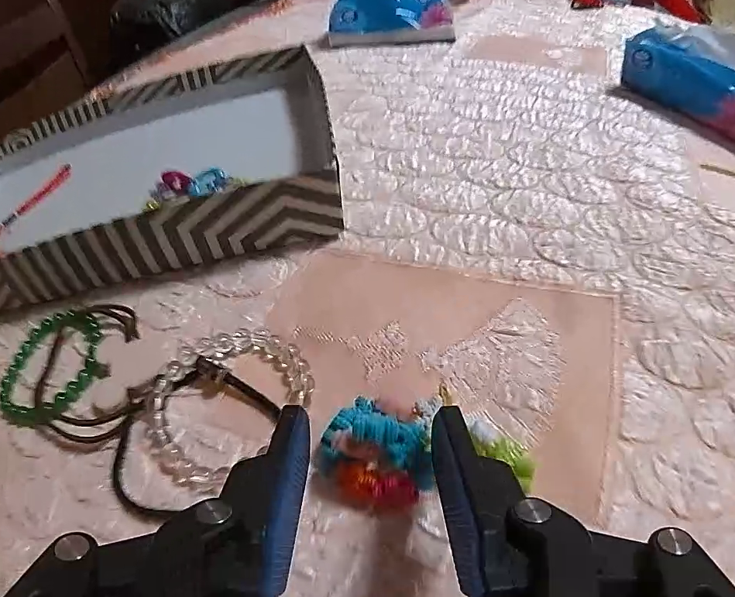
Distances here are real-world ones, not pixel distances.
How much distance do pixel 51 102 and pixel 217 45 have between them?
0.487 meters

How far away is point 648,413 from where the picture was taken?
139mm

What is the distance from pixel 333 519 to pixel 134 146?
331 mm

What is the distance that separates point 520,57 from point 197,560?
46.3 centimetres

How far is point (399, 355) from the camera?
17.1cm

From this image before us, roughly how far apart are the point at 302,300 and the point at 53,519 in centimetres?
13.3

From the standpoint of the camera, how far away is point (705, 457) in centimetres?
12.4

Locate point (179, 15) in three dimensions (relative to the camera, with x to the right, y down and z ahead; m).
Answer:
(-0.375, -0.567, 0.780)

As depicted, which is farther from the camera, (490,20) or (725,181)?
(490,20)

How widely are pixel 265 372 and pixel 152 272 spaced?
8.9 cm

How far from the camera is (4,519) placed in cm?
13.0

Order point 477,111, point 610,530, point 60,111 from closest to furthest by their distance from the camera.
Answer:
point 610,530 < point 477,111 < point 60,111

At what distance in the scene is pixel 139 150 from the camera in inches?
12.94

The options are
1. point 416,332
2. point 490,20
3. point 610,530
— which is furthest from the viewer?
point 490,20

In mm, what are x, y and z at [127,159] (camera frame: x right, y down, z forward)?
(-184, -107, 322)

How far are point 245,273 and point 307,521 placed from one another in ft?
0.387

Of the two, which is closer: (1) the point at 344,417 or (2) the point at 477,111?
(1) the point at 344,417

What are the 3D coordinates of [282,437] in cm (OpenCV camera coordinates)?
(-2.0, 3.3, 10.8)

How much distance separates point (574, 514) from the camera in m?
0.121

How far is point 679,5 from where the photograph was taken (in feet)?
3.731

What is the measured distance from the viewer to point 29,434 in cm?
15.7

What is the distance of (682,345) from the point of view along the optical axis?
156mm

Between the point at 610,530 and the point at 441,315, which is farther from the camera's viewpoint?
the point at 441,315
